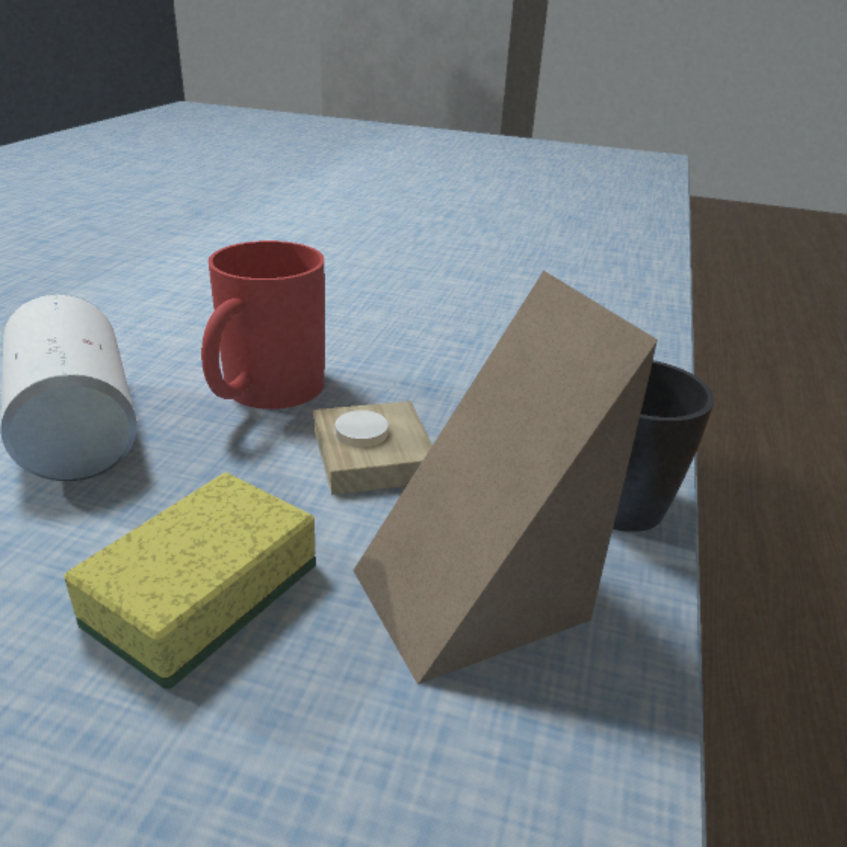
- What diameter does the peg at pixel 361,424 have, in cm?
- about 3.1 cm
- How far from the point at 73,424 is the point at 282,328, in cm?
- about 13.2 cm
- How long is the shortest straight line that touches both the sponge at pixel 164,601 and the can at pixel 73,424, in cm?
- about 7.1 cm
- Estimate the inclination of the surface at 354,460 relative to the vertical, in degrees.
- about 89 deg
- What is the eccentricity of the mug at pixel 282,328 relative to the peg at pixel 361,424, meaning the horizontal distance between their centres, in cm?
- about 10.6 cm
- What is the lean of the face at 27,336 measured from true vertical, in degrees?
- about 64 deg
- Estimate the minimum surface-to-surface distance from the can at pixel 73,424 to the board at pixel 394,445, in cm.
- about 10.2 cm
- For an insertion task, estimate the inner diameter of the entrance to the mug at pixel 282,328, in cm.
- about 6.7 cm
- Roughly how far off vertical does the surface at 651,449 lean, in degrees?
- about 3 deg
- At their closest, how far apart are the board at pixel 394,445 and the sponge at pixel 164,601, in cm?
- about 4.7 cm
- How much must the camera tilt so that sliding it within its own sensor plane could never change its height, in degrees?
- about 58 deg
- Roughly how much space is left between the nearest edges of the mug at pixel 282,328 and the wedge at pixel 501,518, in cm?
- about 14.7 cm
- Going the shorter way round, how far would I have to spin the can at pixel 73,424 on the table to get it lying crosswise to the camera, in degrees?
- about 65 deg
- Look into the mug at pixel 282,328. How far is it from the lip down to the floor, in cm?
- about 8.4 cm
